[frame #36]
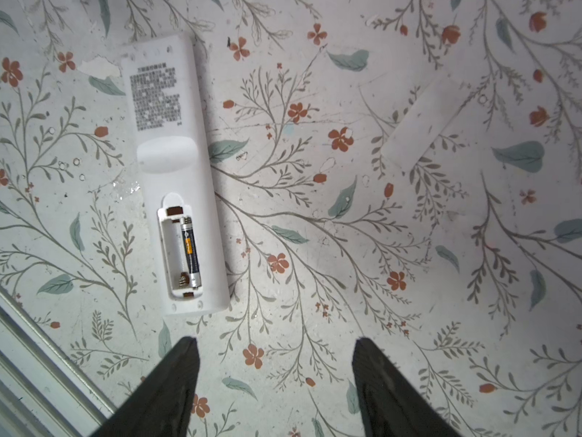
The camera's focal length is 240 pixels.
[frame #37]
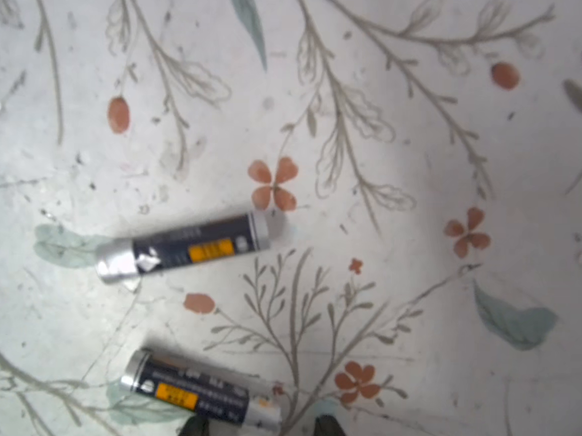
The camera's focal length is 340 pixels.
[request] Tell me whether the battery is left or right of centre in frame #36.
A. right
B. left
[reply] B
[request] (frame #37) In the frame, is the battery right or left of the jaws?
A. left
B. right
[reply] A
